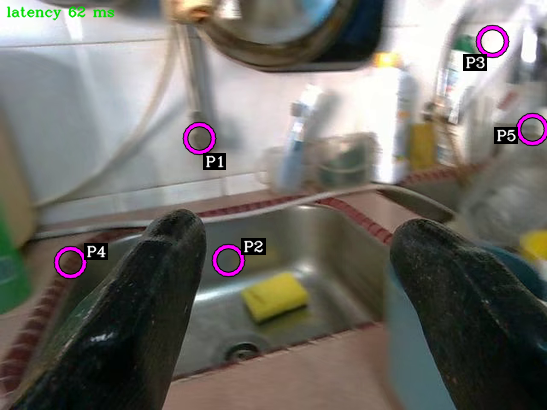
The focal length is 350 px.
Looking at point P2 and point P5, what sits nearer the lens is point P2.
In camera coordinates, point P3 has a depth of 709 millimeters.
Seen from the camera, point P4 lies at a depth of 444 millimeters.
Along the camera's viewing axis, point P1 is 526 millimeters out.
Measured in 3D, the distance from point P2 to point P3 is 694 millimeters.
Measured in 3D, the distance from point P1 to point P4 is 245 millimeters.
